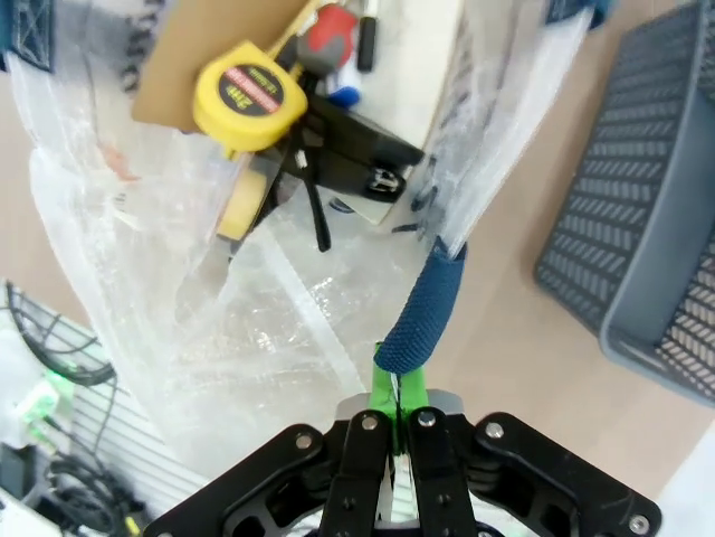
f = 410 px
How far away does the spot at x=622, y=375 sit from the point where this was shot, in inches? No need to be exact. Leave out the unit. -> 14
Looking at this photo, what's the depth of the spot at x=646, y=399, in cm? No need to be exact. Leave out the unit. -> 37
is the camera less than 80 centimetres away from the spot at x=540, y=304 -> Yes.
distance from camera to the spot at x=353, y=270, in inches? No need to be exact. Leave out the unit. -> 11
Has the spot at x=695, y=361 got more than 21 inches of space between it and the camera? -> No.
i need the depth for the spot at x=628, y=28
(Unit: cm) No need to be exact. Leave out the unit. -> 28
